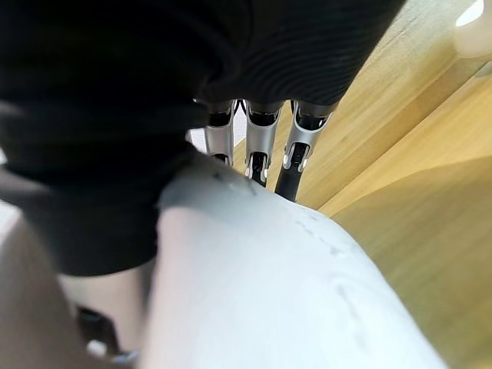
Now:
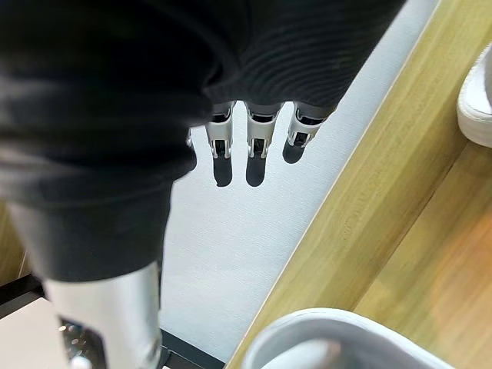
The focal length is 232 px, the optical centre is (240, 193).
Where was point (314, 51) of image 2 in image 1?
on the gripper
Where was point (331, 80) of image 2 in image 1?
on the gripper
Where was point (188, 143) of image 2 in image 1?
on the gripper
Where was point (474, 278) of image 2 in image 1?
out of view
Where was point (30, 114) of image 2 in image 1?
on the gripper
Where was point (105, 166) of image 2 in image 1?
on the gripper
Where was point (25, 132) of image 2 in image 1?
on the gripper
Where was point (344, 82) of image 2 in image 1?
on the gripper
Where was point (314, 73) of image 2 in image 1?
on the gripper
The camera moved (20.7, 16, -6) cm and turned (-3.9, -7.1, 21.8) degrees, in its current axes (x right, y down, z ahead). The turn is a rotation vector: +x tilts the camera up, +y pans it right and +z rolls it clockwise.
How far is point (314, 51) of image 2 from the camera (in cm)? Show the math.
In image 1: it moves with the camera, so can't triangulate
Estimated depth ≈ 5.5 cm
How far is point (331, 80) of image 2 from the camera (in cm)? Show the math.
In image 1: it moves with the camera, so can't triangulate
Estimated depth ≈ 6.6 cm
